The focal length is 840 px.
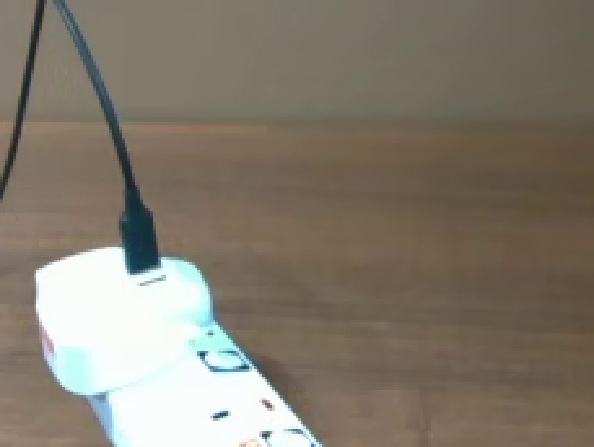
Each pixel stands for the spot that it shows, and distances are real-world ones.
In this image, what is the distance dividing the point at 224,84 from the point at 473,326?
0.961 ft

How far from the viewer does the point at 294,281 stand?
0.457m

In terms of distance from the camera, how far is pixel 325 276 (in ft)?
1.517

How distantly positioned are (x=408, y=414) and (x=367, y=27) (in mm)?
327

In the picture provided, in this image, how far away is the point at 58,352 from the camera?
332mm

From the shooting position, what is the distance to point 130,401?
0.338m

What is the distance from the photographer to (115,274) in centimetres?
35.5

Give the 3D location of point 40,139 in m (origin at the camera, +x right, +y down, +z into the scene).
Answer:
(-0.189, -0.062, 0.607)

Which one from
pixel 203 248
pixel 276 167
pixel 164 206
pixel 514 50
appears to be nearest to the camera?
pixel 203 248

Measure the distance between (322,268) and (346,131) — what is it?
183 millimetres

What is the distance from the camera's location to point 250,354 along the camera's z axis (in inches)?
15.94

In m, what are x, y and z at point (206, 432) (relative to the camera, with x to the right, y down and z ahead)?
(-0.035, 0.078, 0.325)

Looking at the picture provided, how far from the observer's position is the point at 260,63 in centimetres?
62.4

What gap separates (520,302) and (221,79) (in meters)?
0.294

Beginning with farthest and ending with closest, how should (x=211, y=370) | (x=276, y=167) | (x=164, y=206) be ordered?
1. (x=276, y=167)
2. (x=164, y=206)
3. (x=211, y=370)

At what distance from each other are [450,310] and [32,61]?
0.358 metres

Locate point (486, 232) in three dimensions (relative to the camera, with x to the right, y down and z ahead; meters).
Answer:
(0.112, 0.005, 0.507)

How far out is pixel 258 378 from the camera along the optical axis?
0.360 metres

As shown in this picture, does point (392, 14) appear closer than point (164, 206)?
No

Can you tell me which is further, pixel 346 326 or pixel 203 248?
pixel 203 248

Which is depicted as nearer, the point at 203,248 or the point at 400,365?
the point at 400,365

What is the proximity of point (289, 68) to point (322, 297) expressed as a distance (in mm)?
239

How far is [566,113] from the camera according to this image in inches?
25.58
